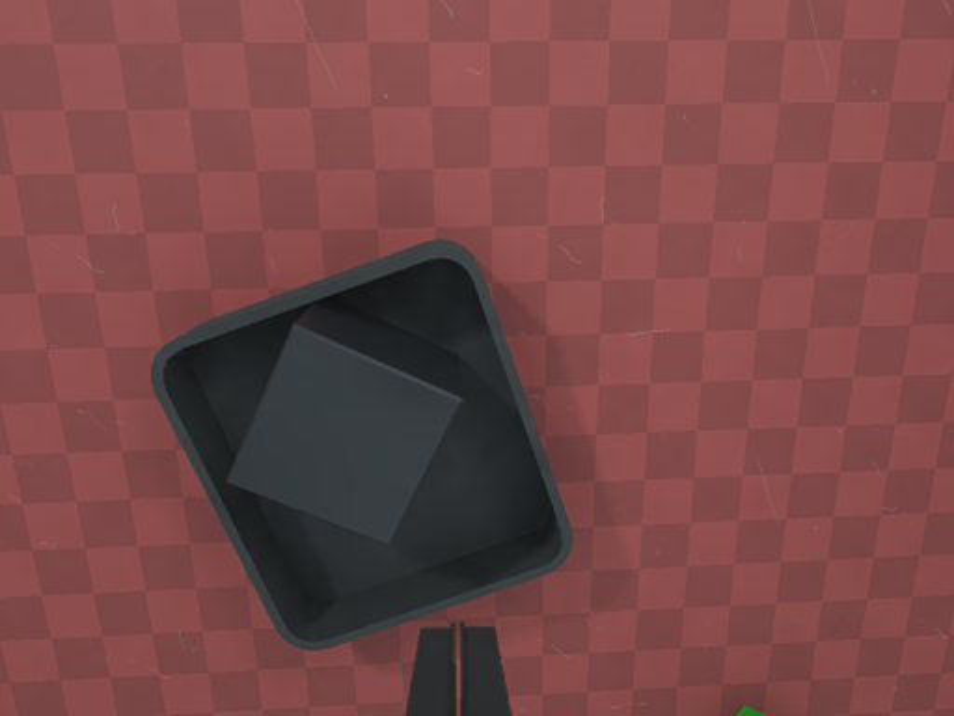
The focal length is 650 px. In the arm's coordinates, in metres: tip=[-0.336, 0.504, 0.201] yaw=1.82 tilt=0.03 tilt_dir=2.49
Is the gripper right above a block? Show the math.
Block: at (349, 420)
Spot straight below the gripper: (448, 410)
Error right in the image ≈ -0.032 m
Error up in the image ≈ 0.017 m
Image right, in the arm's axes = (cos(yaw), sin(yaw)) = (cos(1.82), sin(1.82)) = (-0.247, 0.969)
Image up, in the arm's axes = (-sin(yaw), cos(yaw)) = (-0.969, -0.247)
Move = error right * image right + error up * image up = -0.032 * (-0.247, 0.969) + 0.017 * (-0.969, -0.247) = (-0.009, -0.035) m
Target = tip + move = (-0.336, 0.504) + (-0.009, -0.035) = (-0.345, 0.469) m
Length of the move = sqrt((-0.009)^2 + (-0.035)^2) = 0.036 m
Lined up (within 0.02 m)? 0.036 >= 0.02, so no
